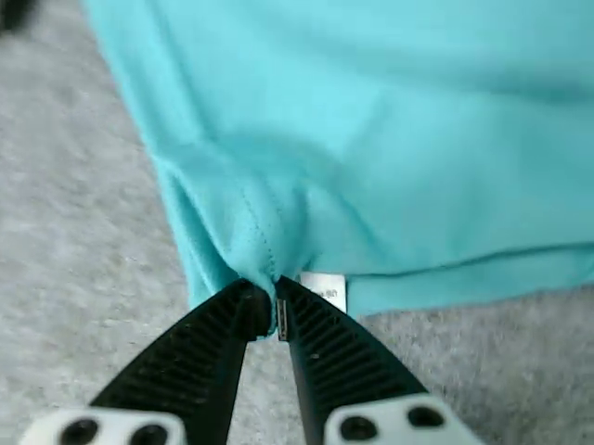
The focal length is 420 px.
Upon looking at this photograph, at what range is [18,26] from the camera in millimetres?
143

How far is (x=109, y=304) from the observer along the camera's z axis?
0.163 meters

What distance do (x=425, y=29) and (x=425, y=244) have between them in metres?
0.064

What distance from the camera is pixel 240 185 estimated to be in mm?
128

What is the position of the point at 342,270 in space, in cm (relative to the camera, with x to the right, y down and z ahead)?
(1.9, 1.7, 13.8)

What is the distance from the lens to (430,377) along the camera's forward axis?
0.155 m

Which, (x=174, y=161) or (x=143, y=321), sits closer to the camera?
(x=174, y=161)

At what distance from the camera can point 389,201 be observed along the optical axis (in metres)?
0.132

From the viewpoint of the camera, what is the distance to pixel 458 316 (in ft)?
0.486

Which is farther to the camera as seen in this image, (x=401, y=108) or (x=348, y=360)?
(x=401, y=108)

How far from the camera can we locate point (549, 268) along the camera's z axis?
13.4cm

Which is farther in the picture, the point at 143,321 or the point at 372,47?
the point at 143,321

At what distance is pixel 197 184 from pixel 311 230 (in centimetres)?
3.8

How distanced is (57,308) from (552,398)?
18.8cm

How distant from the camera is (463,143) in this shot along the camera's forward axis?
0.126m

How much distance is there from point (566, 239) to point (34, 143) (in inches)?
7.07

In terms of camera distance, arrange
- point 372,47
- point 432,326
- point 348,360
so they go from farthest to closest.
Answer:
point 432,326 → point 372,47 → point 348,360

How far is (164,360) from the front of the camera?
0.092 m

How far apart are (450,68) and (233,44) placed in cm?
6.5

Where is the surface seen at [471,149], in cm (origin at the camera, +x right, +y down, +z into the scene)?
(5.5, -2.0, 12.6)

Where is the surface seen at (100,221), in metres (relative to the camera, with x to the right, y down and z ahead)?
(-0.068, 0.001, 0.156)

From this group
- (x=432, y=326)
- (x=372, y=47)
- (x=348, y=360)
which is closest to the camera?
(x=348, y=360)
